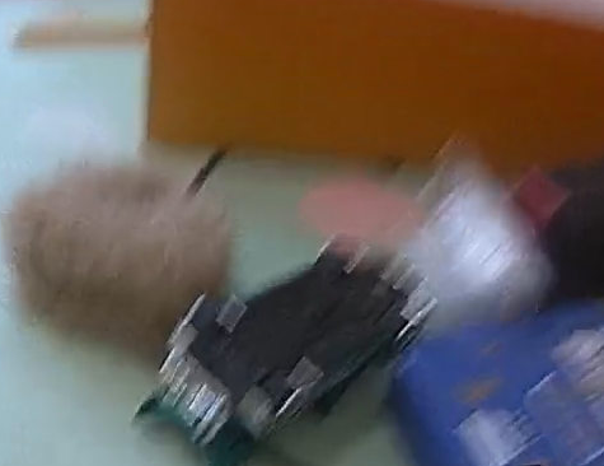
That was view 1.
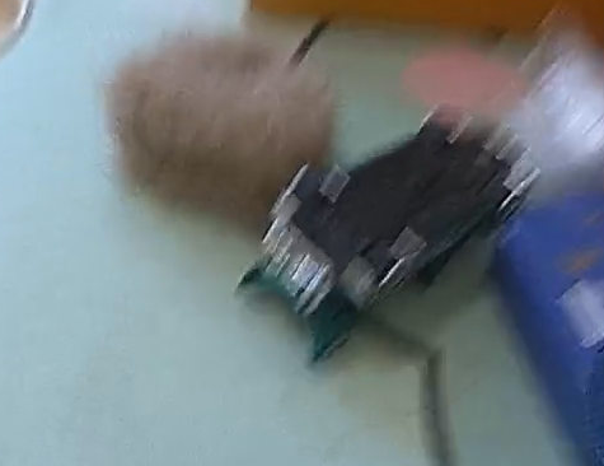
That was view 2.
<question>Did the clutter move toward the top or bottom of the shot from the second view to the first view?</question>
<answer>Bottom</answer>
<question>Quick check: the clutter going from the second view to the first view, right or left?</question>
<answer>Left</answer>
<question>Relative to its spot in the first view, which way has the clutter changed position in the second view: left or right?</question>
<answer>Right</answer>
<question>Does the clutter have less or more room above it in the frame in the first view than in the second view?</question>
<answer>More</answer>
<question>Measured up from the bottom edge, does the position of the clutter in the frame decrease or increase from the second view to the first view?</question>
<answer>Decrease</answer>
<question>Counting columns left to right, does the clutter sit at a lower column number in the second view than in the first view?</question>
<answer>No</answer>
